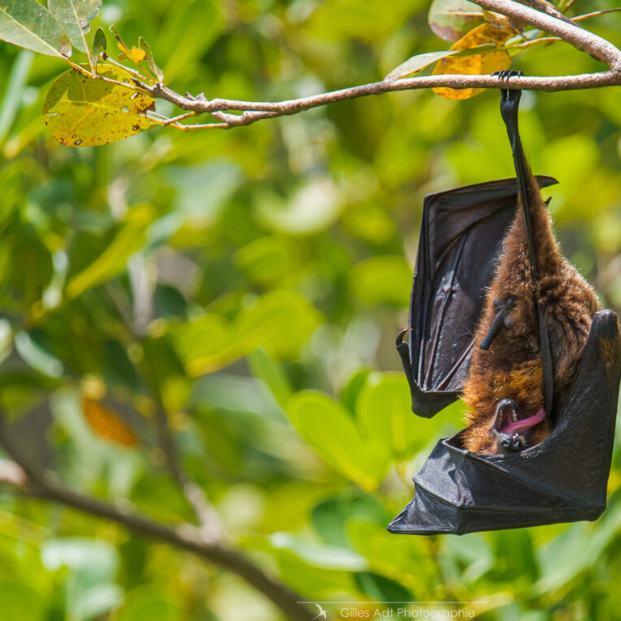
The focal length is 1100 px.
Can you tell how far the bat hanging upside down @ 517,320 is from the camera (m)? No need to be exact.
0.71 m
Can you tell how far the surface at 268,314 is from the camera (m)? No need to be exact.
0.98 m
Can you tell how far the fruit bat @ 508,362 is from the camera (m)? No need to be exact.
0.73 m
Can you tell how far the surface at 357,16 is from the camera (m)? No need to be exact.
1.07 m
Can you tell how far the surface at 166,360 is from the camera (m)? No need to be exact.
0.98 m
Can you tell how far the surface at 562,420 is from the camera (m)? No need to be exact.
0.69 m
